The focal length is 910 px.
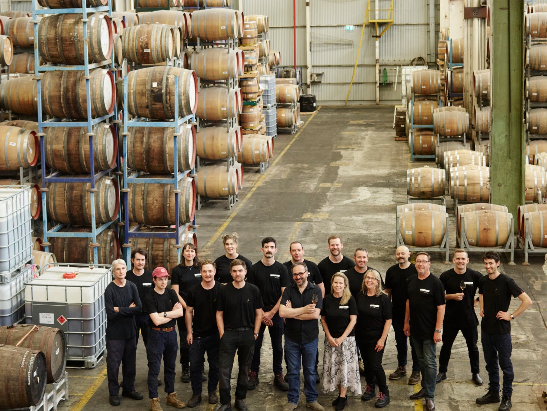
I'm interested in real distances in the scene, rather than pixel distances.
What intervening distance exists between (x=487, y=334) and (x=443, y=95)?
53.7ft

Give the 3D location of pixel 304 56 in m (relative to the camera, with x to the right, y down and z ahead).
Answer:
(1.28, -6.14, 37.77)

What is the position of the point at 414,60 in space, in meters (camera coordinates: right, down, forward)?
(5.67, -5.86, 37.07)

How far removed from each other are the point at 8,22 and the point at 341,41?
66.0ft

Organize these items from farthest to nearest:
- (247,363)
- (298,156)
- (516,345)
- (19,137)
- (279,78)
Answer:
(279,78), (298,156), (19,137), (516,345), (247,363)

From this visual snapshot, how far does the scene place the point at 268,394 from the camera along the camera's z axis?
9929 mm

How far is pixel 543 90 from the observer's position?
18985mm

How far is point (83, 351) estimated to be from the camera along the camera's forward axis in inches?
420

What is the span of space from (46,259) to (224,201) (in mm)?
8489

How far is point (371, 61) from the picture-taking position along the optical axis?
37577mm

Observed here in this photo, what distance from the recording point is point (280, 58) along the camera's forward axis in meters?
36.7

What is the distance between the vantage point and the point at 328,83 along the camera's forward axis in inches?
1499

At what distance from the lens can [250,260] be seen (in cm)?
1482

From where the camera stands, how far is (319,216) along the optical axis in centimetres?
1863

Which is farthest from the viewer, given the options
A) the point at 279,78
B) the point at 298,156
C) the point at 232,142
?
the point at 279,78

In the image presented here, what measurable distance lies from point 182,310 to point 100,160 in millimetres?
4657

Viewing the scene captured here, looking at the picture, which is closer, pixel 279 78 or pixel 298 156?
pixel 298 156

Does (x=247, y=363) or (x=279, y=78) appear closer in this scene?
(x=247, y=363)

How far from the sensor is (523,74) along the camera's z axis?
602 inches

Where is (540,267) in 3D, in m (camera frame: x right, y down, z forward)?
(4.23, 0.98, 14.76)

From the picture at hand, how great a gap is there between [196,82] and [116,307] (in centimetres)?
675

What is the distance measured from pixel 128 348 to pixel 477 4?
14.0 m

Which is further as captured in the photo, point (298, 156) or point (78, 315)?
point (298, 156)
